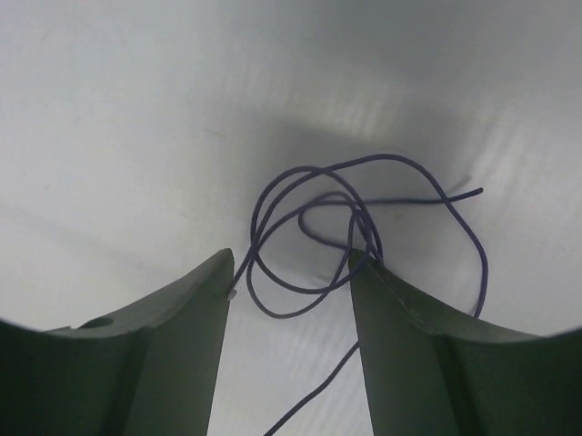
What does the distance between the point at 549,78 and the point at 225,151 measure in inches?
4.76

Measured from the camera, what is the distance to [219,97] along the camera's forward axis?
0.148 m

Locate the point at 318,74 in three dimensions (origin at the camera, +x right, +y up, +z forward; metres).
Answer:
(0.010, 0.056, 0.134)

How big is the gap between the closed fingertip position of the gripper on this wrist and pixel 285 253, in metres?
0.012

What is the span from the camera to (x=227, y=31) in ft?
0.455

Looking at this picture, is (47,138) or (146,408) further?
(47,138)

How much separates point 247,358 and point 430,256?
0.354 feet

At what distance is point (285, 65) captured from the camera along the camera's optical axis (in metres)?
0.137

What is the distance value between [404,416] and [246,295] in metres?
0.106

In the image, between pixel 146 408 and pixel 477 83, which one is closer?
pixel 146 408

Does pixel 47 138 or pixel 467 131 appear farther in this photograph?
pixel 47 138

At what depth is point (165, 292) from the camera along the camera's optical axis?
0.322 ft

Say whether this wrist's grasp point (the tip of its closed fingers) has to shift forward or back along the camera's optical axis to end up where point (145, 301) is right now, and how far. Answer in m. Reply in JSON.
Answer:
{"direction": "back", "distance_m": 0.057}

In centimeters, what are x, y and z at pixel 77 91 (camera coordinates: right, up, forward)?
(-10.2, 6.2, 16.7)

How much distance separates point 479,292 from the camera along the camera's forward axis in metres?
0.142

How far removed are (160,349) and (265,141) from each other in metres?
0.098

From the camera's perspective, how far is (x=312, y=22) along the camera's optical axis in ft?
0.424

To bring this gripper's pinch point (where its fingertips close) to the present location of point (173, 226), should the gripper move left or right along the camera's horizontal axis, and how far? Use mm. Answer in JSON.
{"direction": "left", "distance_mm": 57}

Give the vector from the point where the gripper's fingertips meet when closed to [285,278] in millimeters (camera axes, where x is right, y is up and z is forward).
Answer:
(-1, -8, 16)

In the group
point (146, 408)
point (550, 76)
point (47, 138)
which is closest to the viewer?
point (146, 408)

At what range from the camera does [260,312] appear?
6.90 inches

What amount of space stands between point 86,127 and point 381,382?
0.562 feet

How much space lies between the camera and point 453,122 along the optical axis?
12.6cm

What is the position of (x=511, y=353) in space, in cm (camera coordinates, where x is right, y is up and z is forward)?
(2.7, -1.6, 4.3)

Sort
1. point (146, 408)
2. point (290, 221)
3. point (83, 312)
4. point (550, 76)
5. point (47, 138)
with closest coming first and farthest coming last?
point (146, 408), point (550, 76), point (290, 221), point (47, 138), point (83, 312)

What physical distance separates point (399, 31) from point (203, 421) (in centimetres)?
14.2

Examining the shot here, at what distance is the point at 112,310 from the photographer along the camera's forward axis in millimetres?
206
